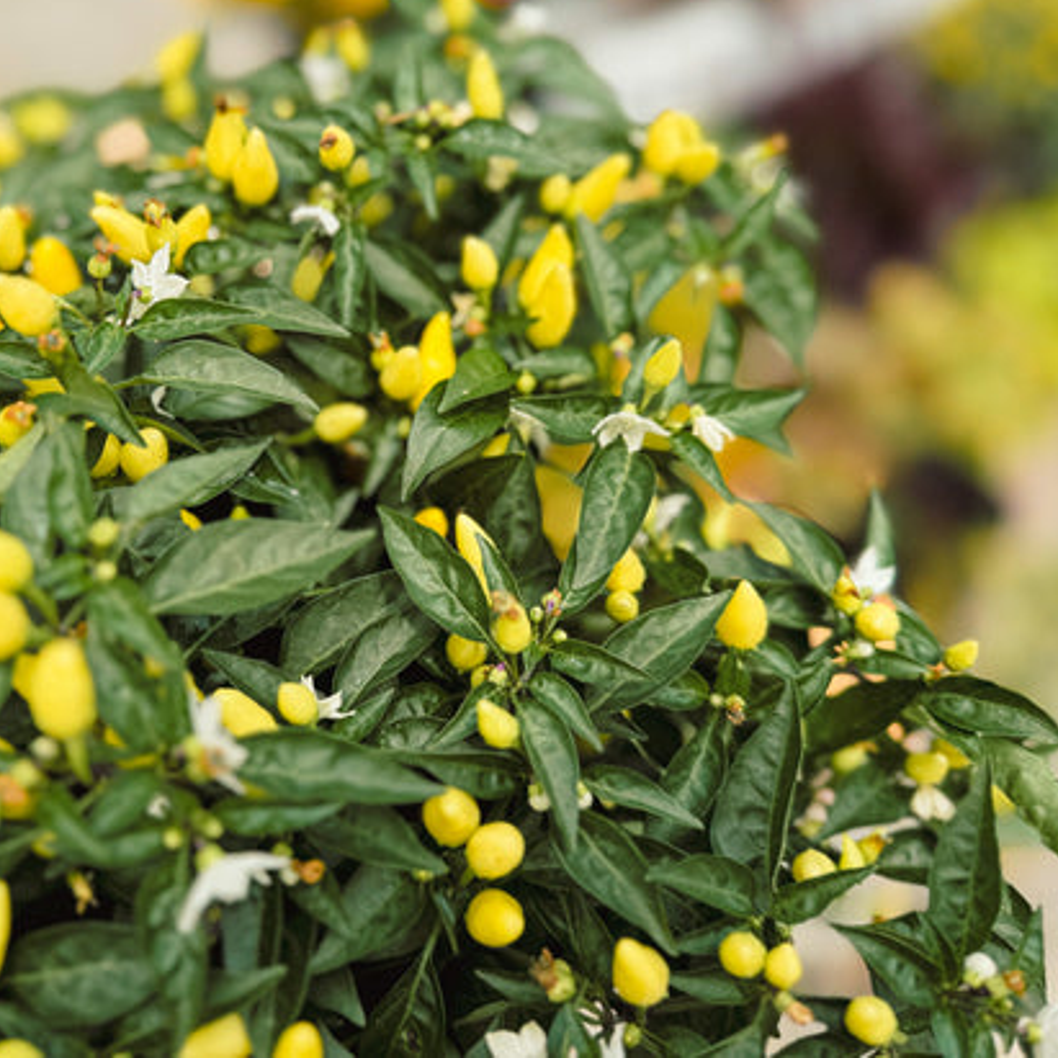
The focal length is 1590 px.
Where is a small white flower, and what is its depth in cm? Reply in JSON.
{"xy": [227, 884], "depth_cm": 28.6}
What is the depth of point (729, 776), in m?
0.344
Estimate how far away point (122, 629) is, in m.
0.294
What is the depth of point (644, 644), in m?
0.346
